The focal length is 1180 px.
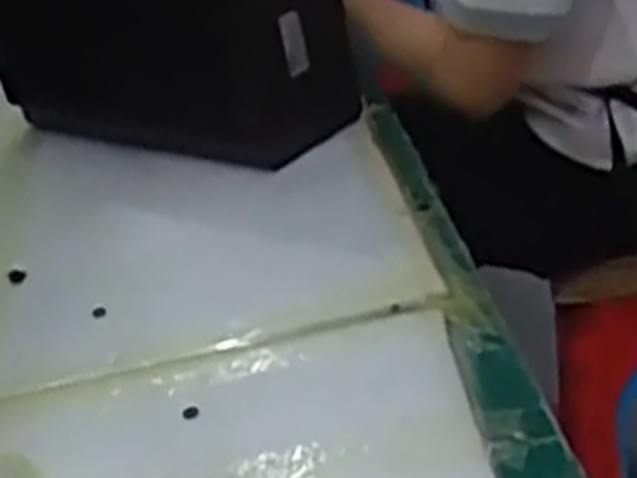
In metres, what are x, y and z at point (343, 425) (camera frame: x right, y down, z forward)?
(0.015, 0.110, 0.695)

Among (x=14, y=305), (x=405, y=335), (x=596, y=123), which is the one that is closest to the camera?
(x=405, y=335)

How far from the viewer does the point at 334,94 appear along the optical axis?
1101mm

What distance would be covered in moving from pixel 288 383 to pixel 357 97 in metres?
0.466

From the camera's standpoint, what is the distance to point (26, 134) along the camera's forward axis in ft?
4.113

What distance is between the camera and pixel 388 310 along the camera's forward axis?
2.648 feet

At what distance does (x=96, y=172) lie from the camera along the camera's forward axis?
1.113 metres

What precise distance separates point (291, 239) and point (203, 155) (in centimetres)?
25.4

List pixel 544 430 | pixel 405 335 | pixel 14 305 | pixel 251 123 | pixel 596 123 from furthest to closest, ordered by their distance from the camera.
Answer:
1. pixel 596 123
2. pixel 251 123
3. pixel 14 305
4. pixel 405 335
5. pixel 544 430

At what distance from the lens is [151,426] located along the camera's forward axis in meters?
0.737

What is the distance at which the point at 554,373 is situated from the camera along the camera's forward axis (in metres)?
1.369

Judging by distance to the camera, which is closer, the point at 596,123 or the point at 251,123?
the point at 251,123

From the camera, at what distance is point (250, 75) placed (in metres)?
1.005

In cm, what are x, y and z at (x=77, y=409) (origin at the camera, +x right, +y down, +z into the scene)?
(-15.1, 10.7, 75.0)

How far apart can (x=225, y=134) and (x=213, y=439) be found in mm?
399

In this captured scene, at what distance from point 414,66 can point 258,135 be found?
0.697 ft

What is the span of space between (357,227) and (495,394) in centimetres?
22.7

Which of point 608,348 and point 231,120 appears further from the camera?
point 608,348

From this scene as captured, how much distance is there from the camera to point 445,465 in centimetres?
65.1

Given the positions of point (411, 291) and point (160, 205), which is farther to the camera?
point (160, 205)

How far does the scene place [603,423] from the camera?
4.708ft

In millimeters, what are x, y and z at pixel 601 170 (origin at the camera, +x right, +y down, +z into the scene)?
(292, -71, 1202)

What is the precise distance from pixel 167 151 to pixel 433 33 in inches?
10.69
